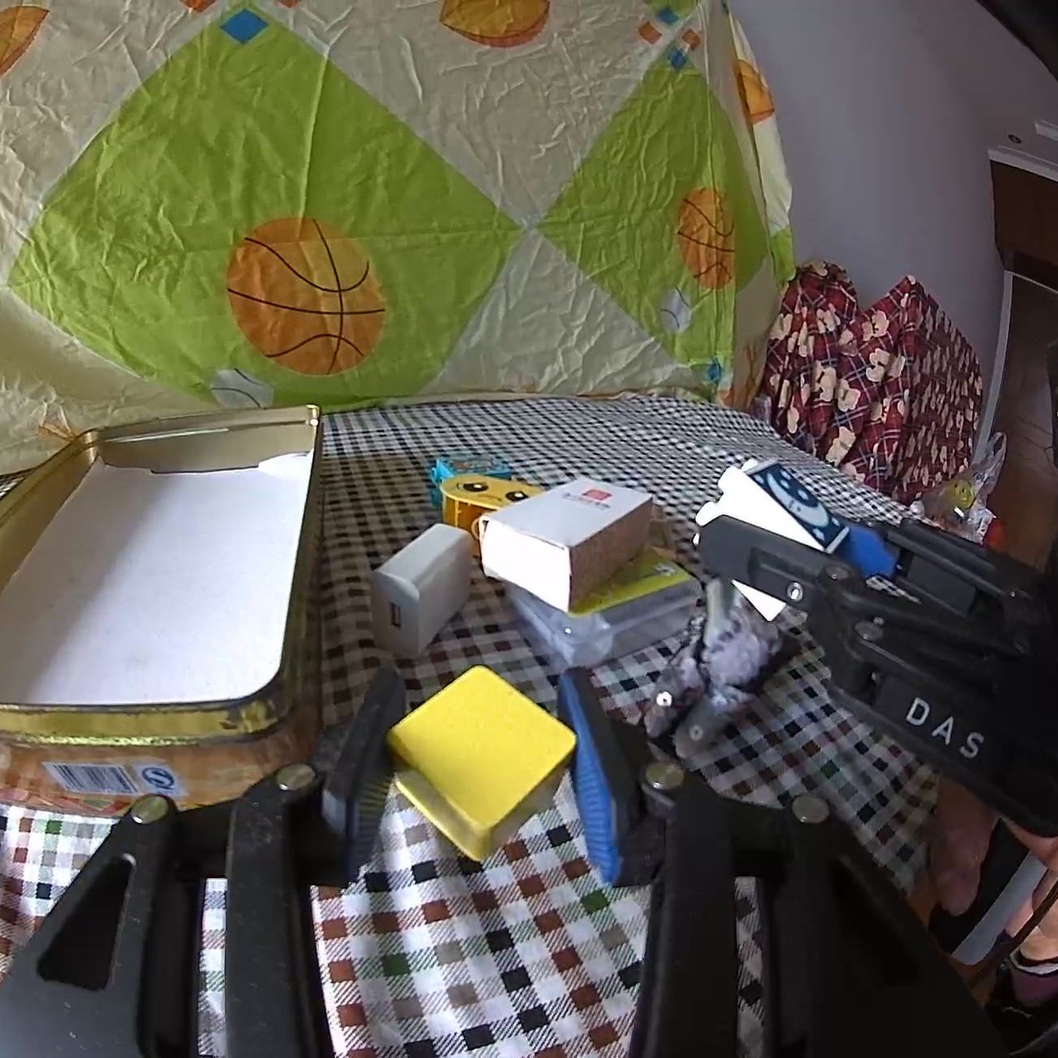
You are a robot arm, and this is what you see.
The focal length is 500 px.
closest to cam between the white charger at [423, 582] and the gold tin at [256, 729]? the gold tin
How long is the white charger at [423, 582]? 2.3 inches
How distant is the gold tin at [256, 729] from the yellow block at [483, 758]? 2.1 inches
